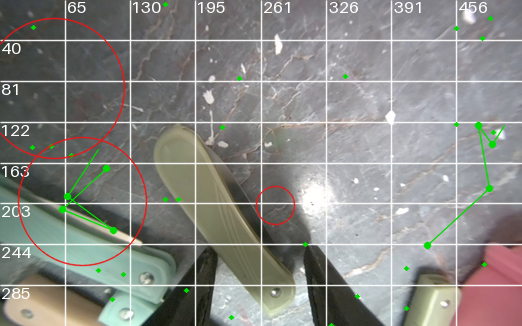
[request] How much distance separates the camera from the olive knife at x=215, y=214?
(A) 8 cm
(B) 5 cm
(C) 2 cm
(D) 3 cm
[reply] A
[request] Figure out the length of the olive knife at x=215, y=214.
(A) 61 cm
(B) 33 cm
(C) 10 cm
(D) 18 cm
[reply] C
